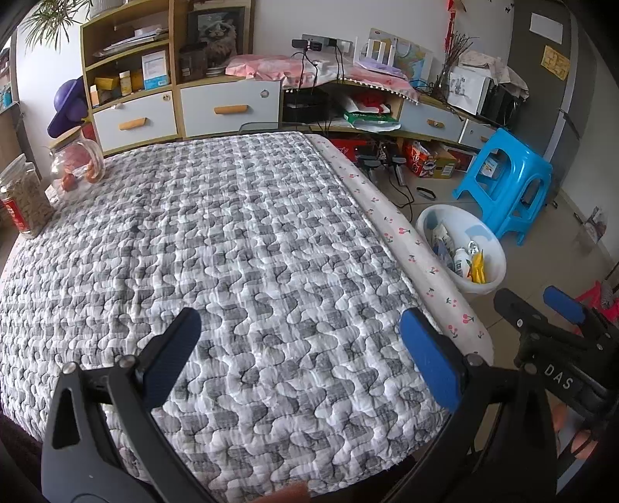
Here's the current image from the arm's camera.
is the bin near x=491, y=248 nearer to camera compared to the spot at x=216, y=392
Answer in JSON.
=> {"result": false}
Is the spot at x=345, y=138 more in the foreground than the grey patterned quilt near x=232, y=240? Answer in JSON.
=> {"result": false}
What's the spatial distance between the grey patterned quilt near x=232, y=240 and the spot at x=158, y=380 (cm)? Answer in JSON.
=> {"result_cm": 22.4}
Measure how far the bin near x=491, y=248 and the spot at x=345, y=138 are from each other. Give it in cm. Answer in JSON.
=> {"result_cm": 86.0}
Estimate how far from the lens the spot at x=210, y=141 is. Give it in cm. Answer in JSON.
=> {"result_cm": 46.8}
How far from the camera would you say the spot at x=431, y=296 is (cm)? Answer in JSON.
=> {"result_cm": 24.6}
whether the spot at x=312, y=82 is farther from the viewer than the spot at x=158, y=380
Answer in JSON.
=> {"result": true}
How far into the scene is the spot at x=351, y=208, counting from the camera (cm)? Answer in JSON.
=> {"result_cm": 33.6}
